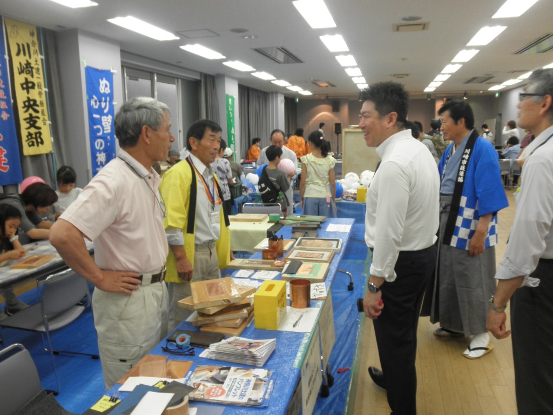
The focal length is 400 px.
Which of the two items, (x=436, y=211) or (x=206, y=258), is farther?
(x=206, y=258)

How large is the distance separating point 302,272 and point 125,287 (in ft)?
3.27

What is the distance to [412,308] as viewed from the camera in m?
1.85

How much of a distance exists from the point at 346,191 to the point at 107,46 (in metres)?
4.04

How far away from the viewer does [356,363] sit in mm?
2773

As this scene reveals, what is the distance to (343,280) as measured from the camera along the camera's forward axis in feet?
14.3

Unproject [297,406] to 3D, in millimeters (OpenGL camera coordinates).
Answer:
(94, -898, -1811)

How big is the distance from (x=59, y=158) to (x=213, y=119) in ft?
15.8

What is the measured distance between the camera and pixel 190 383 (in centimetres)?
131

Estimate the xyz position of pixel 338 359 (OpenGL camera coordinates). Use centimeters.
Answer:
(44, -107, -283)

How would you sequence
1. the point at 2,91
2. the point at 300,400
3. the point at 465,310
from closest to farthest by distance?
the point at 300,400 → the point at 465,310 → the point at 2,91

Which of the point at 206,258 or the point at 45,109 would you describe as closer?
the point at 206,258

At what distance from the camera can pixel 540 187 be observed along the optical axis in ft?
4.52

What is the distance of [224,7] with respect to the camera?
14.5 feet

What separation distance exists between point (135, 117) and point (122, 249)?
522mm

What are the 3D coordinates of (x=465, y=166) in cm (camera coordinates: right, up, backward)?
(123, 27, -261)

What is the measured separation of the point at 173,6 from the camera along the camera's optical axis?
4.38m

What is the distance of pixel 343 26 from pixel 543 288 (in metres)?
4.81

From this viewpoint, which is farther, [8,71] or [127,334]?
[8,71]

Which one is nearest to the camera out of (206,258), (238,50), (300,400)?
(300,400)

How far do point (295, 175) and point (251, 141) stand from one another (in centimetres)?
510

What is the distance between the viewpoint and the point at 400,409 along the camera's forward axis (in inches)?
75.5

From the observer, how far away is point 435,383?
2.55 metres
